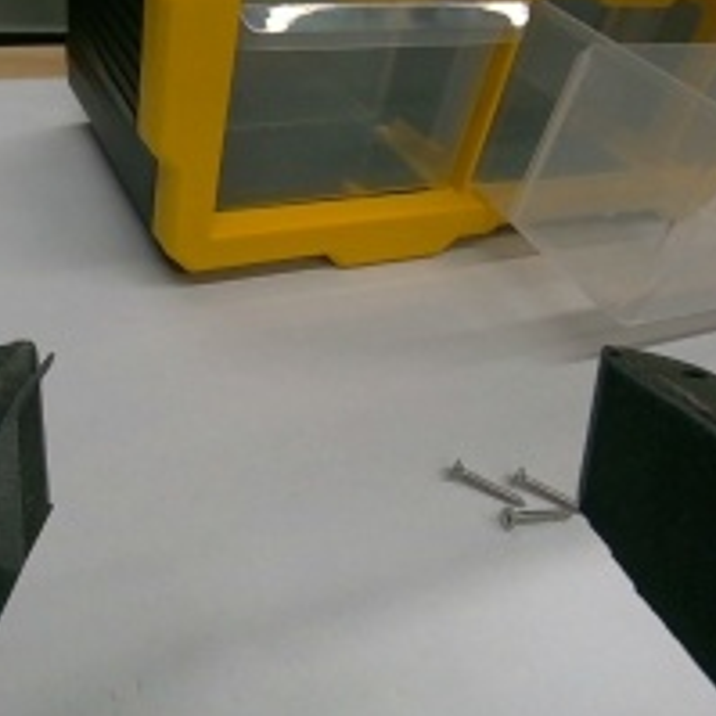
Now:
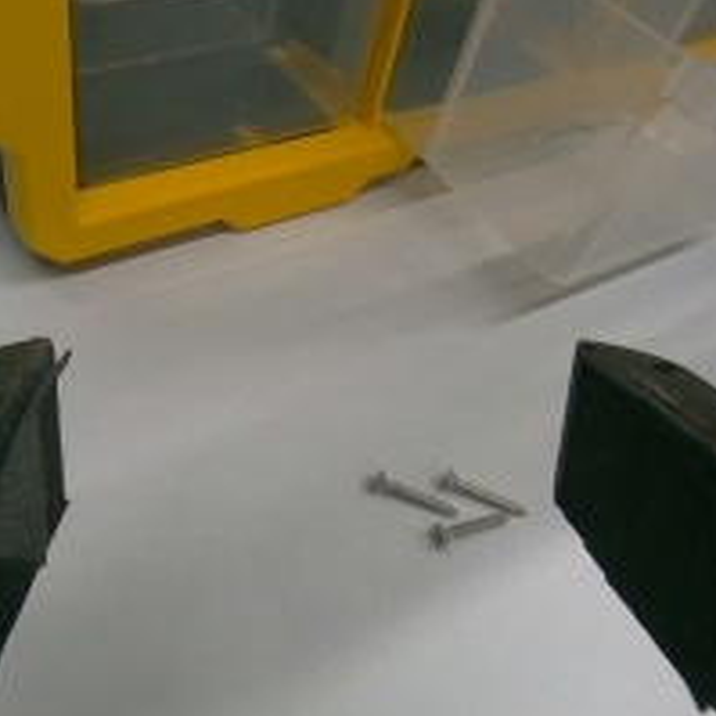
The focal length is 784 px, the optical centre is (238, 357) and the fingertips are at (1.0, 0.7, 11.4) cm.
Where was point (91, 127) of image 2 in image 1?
[232, 160]
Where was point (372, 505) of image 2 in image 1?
[448, 490]
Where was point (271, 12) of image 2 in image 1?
[380, 98]
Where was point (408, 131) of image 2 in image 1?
[495, 197]
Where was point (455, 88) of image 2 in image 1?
[540, 155]
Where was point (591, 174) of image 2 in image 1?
[659, 244]
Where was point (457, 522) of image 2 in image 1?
[527, 509]
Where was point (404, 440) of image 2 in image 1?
[479, 443]
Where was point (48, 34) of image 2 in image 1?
[217, 71]
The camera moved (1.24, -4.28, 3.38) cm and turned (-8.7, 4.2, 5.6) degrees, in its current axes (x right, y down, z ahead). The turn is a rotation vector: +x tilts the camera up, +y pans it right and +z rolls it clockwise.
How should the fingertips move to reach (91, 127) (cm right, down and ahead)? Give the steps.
Same point in image 1: (232, 160)
Lens distortion: small
Without the rotation = (232, 160) rotated by (8.7, -4.2, -5.6) degrees = (146, 31)
Parallax in y = 31 - 127 = -96 px
Pixels from centre = 31 - 357 = -326 px
Depth = (focal length × move down - pixels from centre × move ahead) / parallax = (784 × (-4.28) - (-326) × 3.38) / (-96) = (-3355.52 - (-1101.88)) / (-96) = -2253.64 / (-96) = 23.5 cm
Right of the camera = (x - centre x) × depth / focal length = (91 - 238) × 23.5 / 784 = -4.4 cm
Down from the camera = (y - centre y) × depth / focal length = (127 - 357) × 23.5 / 784 = -6.9 cm
From the fingertips = (right, down, depth) - fingertips = (-4.4, -6.9, 23.5) - (1.0, 0.7, 11.4) = (-5.4, -7.6, 12.1) cm
Between the fingers? no
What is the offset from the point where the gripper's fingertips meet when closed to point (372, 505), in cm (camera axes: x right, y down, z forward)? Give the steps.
Same point in image 1: (448, 490)
Lens distortion: small
Without the rotation = (448, 490) rotated by (8.7, -4.2, -5.6) degrees = (391, 351)
Parallax in y = 351 - 505 = -154 px
Pixels from centre = 351 - 357 = -6 px
Depth = (focal length × move down - pixels from centre × move ahead) / parallax = (784 × (-4.28) - (-6) × 3.38) / (-154) = (-3355.52 - (-20.28)) / (-154) = -3335.24 / (-154) = 21.7 cm
Right of the camera = (x - centre x) × depth / focal length = (372 - 238) × 21.7 / 784 = 3.7 cm
Down from the camera = (y - centre y) × depth / focal length = (505 - 357) × 21.7 / 784 = 4.1 cm
From the fingertips = (right, down, depth) - fingertips = (3.7, 4.1, 21.7) - (1.0, 0.7, 11.4) = (2.7, 3.4, 10.3) cm
Between the fingers? no
